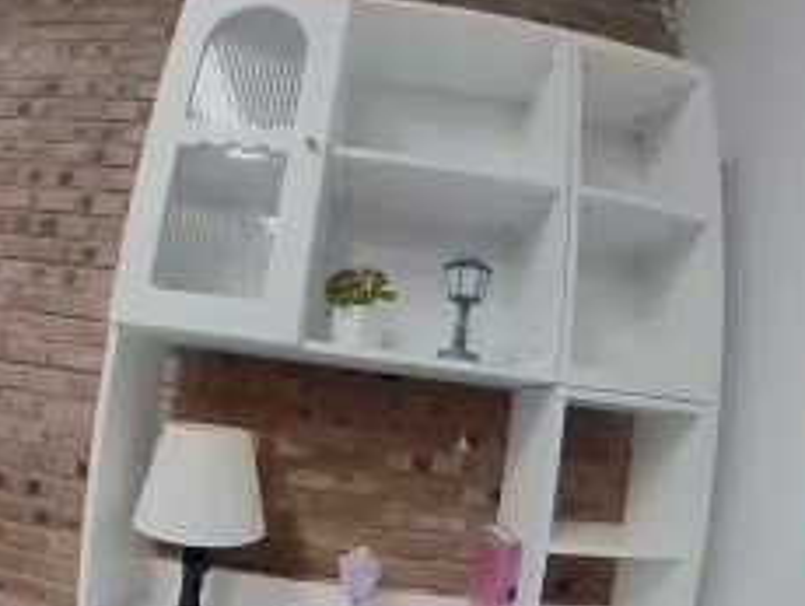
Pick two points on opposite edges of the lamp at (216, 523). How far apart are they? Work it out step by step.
Actual size ≈ 18.3 cm
Edges: (146, 533), (264, 517)
Size in the image = √((264 − 146)² + (533 − 517)²) = 119 px
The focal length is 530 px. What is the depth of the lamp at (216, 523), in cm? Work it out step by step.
Depth = focal length × actual size ÷ size in the image = 530 × 18.3 ÷ 119 = 81.5 cm
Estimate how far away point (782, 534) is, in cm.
76.4
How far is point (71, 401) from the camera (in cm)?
106.9
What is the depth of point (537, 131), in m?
0.974
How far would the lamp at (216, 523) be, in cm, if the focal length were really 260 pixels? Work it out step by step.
Depth = focal length × actual size ÷ size in the image = 260 × 18.3 ÷ 119 = 40.0 cm
